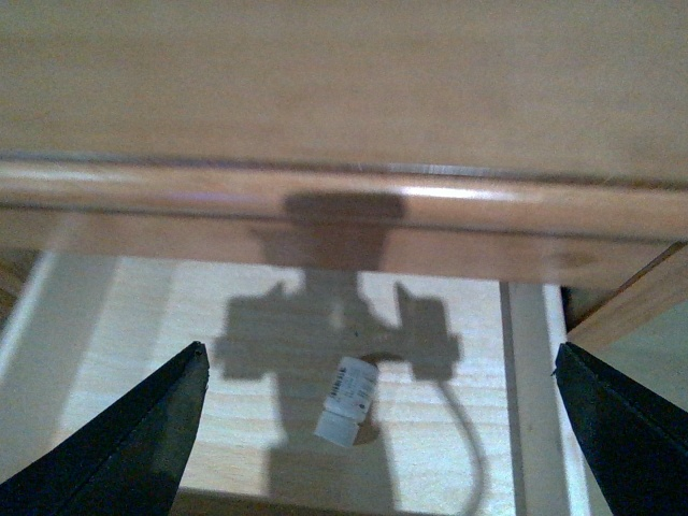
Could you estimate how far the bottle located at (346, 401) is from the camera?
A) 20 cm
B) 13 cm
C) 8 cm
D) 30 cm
D) 30 cm
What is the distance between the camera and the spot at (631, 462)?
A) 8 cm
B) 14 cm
A) 8 cm
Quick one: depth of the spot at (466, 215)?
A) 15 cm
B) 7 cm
A) 15 cm
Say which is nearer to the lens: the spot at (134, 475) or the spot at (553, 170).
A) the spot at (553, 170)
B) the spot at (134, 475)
B) the spot at (134, 475)
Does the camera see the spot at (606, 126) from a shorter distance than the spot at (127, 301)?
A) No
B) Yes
B) Yes
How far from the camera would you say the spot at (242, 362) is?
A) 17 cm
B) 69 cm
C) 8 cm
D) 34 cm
D) 34 cm
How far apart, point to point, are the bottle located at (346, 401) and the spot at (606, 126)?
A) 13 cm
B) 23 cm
B) 23 cm
